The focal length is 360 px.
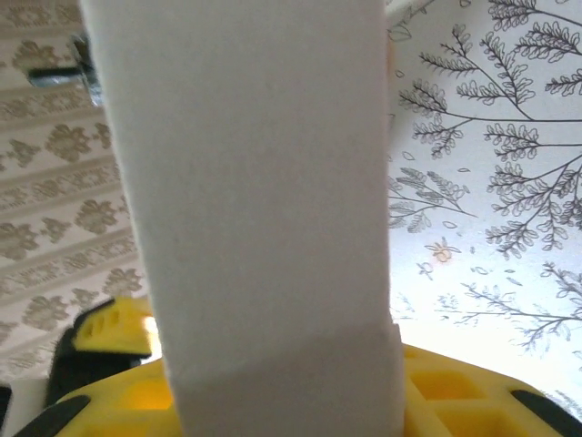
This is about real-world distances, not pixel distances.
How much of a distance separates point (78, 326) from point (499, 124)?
27.3 centimetres

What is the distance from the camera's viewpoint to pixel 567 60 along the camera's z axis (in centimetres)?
10.3

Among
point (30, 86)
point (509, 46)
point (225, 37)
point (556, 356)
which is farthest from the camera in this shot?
point (30, 86)

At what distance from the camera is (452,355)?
0.187 metres

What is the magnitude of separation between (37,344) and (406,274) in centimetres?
71.2

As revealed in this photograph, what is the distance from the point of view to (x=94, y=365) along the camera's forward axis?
9.60 inches

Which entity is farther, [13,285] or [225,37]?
[13,285]

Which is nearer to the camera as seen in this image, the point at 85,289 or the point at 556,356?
the point at 556,356

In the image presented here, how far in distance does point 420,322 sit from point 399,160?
93 mm

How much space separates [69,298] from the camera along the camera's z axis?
25.80 inches

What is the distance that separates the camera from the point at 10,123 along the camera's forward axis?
1.953 ft

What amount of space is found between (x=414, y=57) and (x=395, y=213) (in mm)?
77

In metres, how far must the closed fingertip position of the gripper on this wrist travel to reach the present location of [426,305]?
0.121

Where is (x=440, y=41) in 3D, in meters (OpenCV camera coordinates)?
(0.056, -0.068, 0.135)

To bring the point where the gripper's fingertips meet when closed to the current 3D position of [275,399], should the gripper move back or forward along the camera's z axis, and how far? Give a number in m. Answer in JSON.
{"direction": "back", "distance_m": 0.039}

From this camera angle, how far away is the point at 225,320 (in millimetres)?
51

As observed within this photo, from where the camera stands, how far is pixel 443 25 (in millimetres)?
132

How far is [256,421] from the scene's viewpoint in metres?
0.054

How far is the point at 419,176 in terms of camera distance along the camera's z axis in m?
0.166

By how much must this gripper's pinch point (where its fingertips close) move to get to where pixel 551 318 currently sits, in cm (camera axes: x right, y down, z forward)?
(9.7, 0.2, 4.0)

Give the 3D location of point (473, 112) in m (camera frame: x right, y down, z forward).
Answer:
(0.068, -0.040, 0.133)

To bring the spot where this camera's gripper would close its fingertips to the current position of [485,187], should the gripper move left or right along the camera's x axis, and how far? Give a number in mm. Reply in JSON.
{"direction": "right", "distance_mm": 74}

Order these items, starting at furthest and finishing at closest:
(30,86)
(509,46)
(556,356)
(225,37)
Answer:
(30,86), (556,356), (509,46), (225,37)

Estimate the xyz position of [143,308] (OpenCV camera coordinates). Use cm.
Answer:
(-9.5, 5.7, 22.4)

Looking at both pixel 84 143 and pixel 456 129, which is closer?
pixel 456 129

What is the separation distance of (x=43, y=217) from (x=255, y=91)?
73.1 cm

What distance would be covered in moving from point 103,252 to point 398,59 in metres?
0.680
